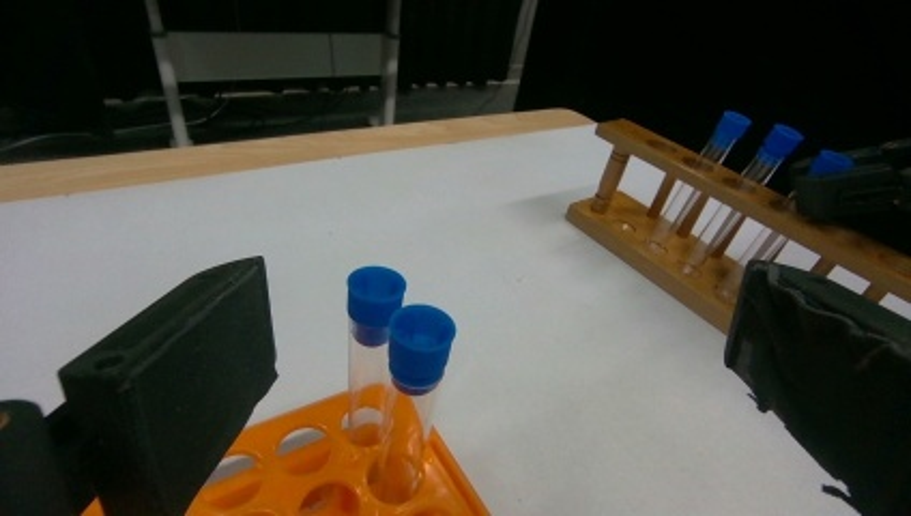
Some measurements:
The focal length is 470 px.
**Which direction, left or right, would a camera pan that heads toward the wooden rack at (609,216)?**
right

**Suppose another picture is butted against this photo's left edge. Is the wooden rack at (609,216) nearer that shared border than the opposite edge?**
no

